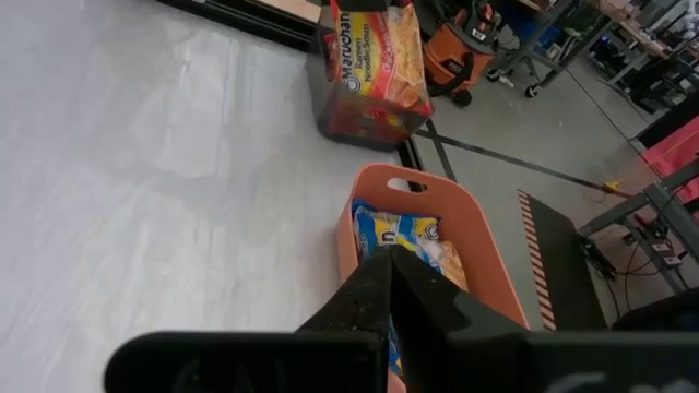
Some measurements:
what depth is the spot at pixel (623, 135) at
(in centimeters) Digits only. 411.7
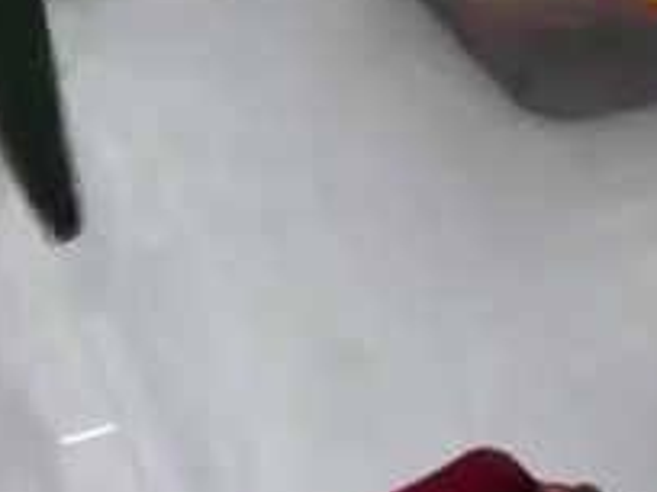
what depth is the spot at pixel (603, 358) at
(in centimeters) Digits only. 34.1
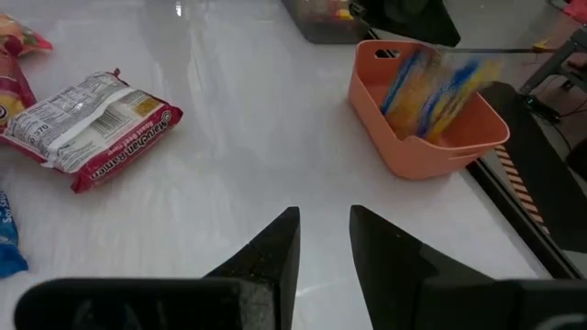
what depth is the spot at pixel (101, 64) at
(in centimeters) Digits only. 38.7
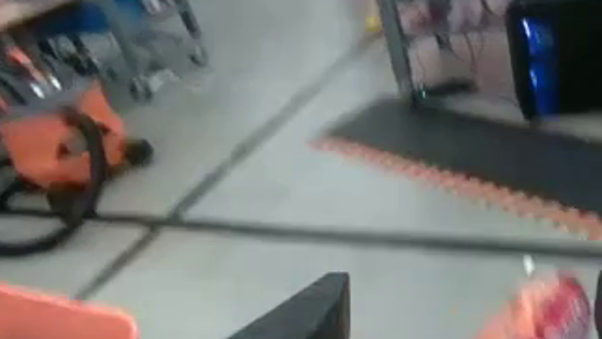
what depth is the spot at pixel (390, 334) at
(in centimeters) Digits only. 152.8
